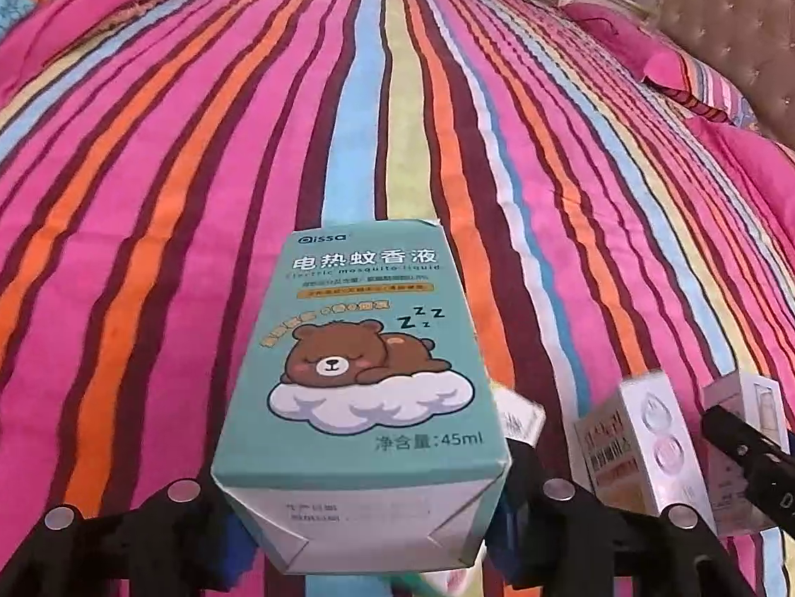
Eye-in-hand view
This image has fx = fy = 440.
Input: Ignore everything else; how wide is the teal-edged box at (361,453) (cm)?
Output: 5.3 centimetres
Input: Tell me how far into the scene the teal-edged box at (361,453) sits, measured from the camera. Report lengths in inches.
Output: 2.9 inches
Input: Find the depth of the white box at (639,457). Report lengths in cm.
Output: 13.7 centimetres
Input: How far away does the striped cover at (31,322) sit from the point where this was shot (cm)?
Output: 15.7 centimetres
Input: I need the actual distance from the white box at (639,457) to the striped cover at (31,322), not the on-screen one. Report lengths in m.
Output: 0.267 metres
